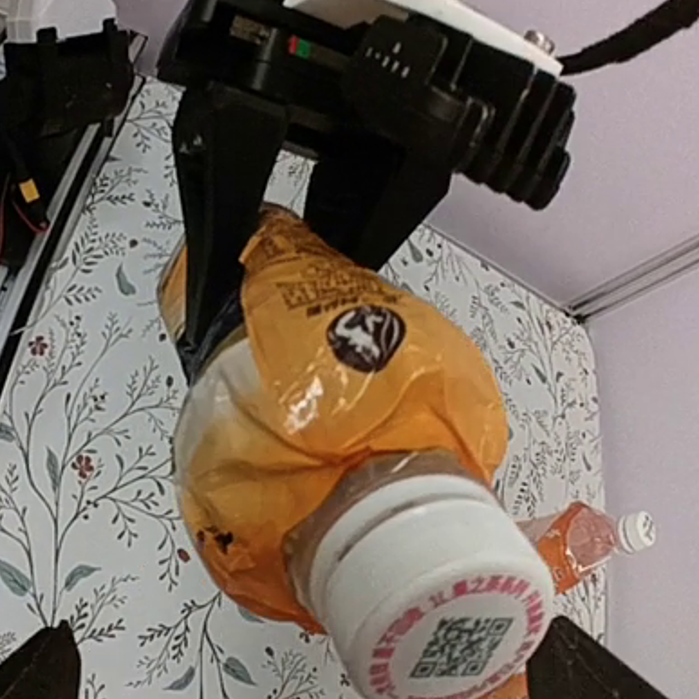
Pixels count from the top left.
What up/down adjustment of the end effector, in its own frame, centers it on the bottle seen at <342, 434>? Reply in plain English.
In the end effector's frame, the vertical correction needed to align with the bottle seen at <342, 434> is 4.1 centimetres up.
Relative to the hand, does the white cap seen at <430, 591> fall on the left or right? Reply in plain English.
For alignment with the white cap seen at <430, 591>, the direction of travel is right.
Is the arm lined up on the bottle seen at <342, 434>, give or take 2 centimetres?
No
